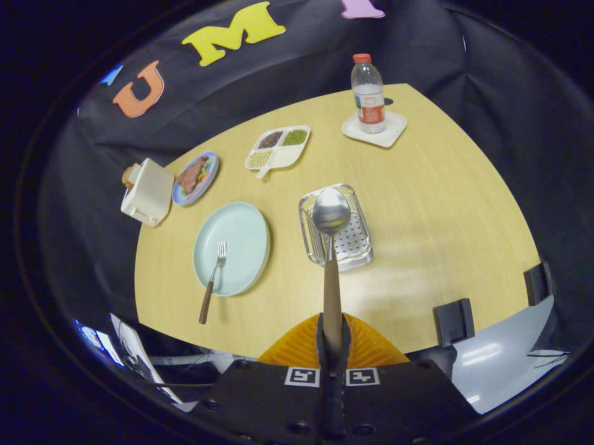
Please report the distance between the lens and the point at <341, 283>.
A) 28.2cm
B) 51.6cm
A)

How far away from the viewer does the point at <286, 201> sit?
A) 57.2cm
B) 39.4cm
B)

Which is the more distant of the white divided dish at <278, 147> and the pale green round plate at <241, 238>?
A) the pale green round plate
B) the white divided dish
B)

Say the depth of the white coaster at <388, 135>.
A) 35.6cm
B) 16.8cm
A)

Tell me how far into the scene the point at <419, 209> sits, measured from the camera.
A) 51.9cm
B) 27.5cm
B)

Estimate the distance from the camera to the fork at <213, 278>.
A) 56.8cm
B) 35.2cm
B)

